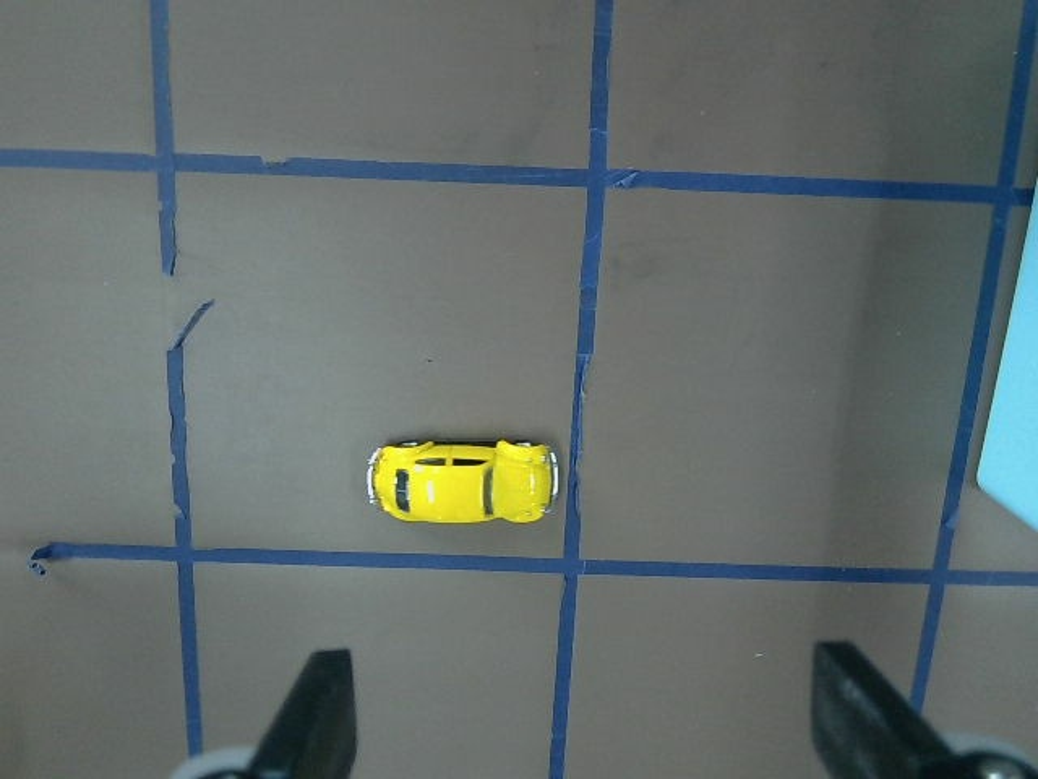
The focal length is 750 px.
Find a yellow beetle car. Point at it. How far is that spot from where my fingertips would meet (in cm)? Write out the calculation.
Where the fingertips would meet: pixel (579, 666), depth: about 16.0 cm
Yellow beetle car: pixel (459, 482), depth: about 42.9 cm
Forward = object depth - fingertip depth = 42.9 - 16.0 = 26.9 cm
Right of the fingertips: about -5.0 cm
Down from the fingertips: about -0.4 cm
Straight-line distance = sqrt(forward^2 + right^2 + down^2) = sqrt(26.9^2 + (-5.0)^2 + (-0.4)^2) = 27.4 cm
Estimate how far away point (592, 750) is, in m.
0.508
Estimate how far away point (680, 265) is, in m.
0.441
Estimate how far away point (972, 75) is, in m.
0.421
